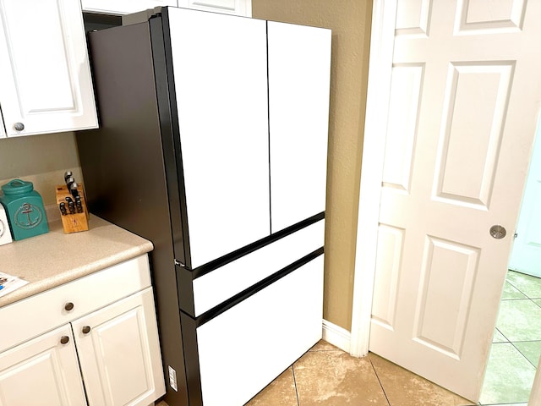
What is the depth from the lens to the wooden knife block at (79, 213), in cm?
170.0
